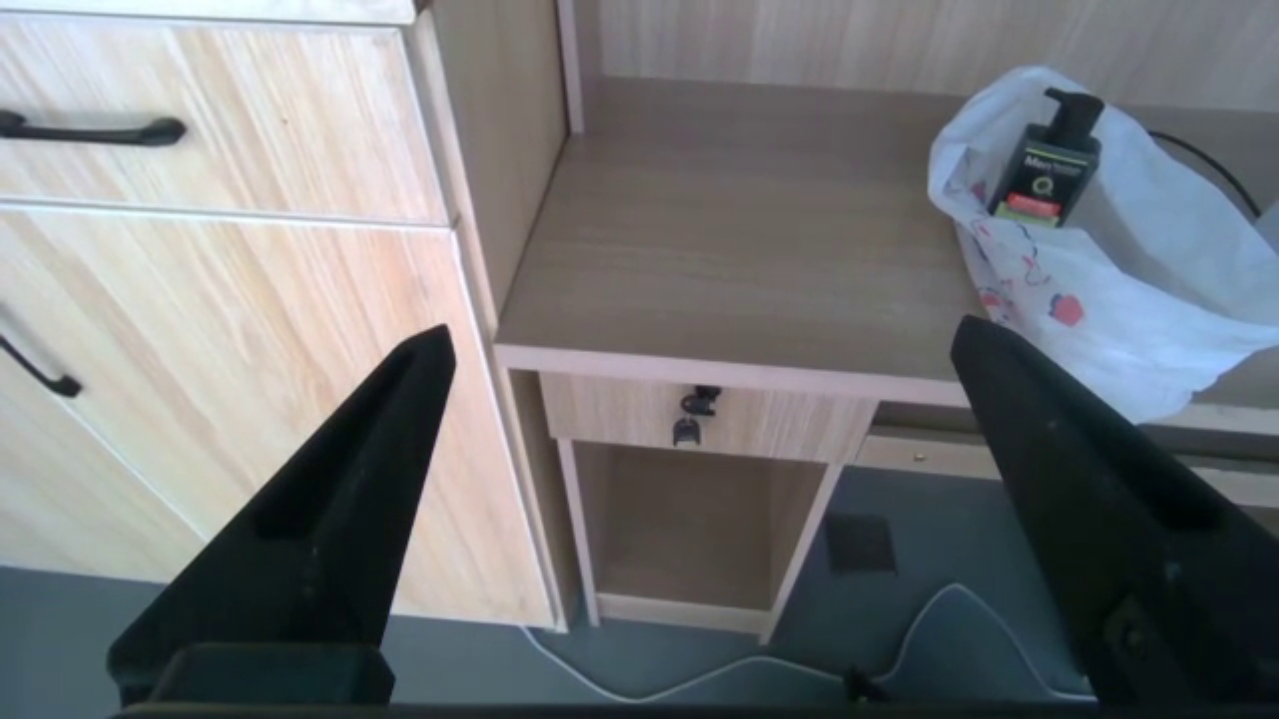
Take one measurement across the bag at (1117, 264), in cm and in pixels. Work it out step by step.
Actual size ~ 28.6 cm
Endpoints: (949, 124), (1237, 364)
Apparent size = sqrt((1237 - 949)**2 + (364 - 124)**2) = 375 px
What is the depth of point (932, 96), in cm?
74.8
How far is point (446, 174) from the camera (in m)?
0.413
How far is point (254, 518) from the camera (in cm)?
8.2
